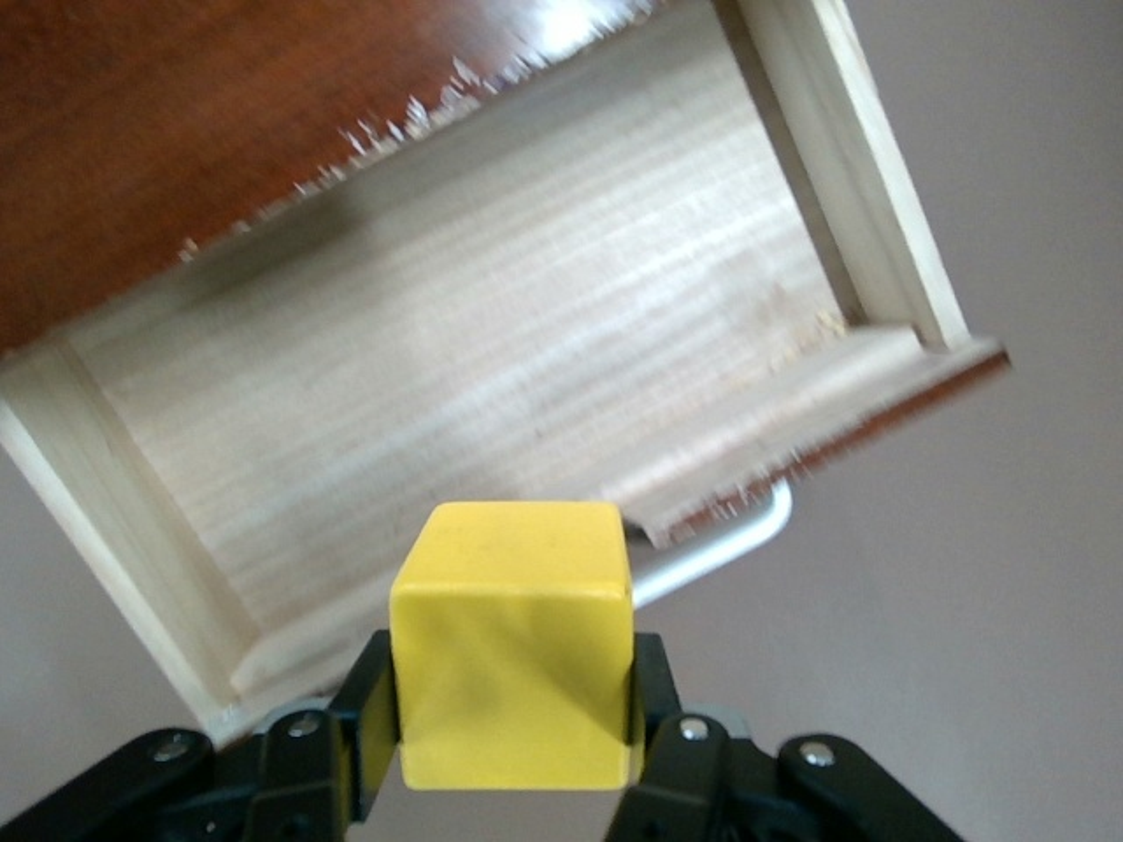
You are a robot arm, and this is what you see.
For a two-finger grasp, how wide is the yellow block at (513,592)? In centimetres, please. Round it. 5 centimetres
